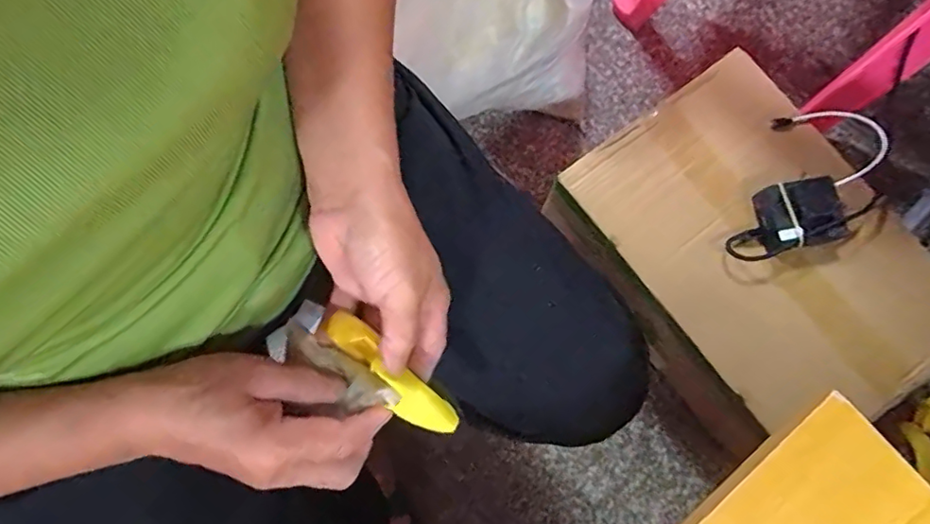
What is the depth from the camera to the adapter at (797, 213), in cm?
63.6
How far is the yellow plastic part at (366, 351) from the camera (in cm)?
35.0
